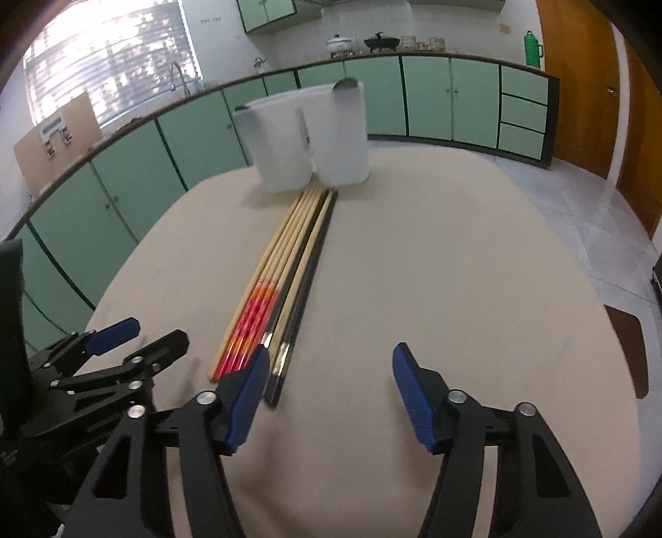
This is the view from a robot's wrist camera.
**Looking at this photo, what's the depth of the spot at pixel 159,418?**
0.064 metres

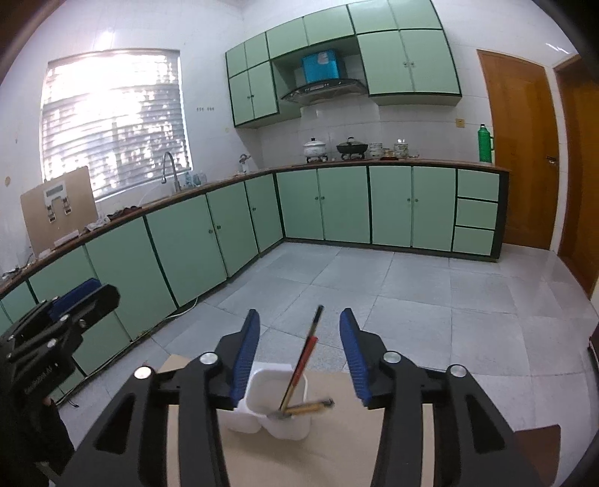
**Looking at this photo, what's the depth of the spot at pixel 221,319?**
1.388 metres

